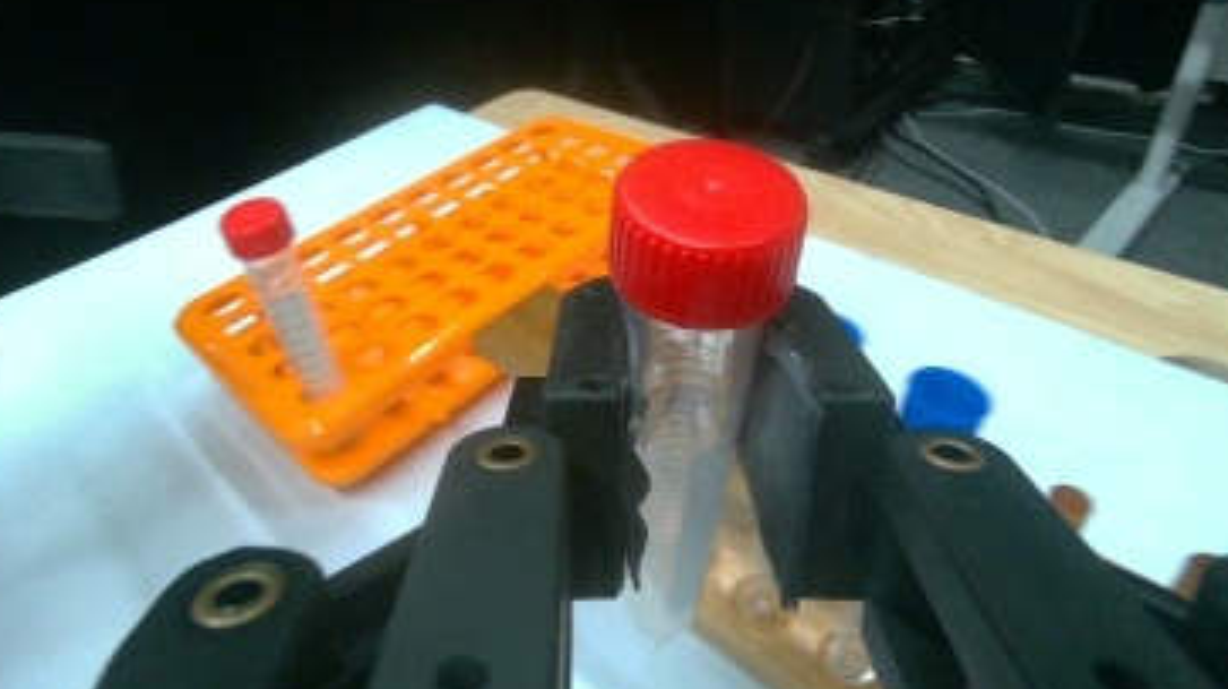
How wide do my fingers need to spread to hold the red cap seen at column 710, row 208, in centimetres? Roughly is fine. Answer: 2 cm
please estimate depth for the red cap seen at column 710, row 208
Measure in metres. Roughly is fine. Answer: 0.07 m
